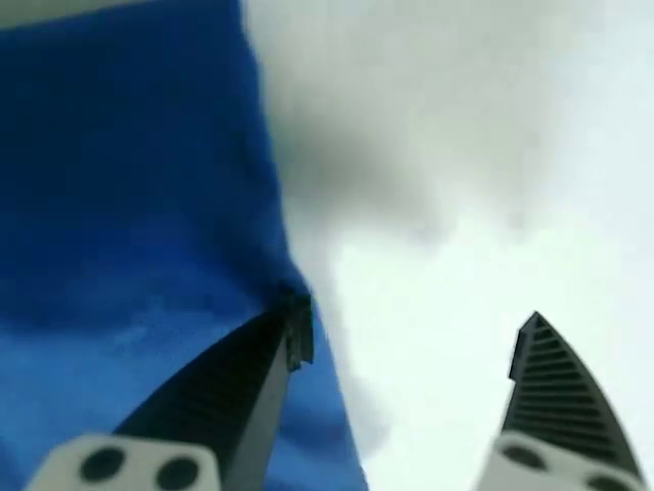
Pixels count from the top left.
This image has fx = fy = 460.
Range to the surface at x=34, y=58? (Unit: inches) ~4.1 in
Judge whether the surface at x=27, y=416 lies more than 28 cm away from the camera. No
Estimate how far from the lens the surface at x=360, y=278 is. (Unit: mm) ~142 mm
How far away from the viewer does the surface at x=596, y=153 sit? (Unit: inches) ~5.5 in
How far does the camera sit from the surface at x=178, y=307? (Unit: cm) ~13.5 cm
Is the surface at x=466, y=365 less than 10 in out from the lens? Yes
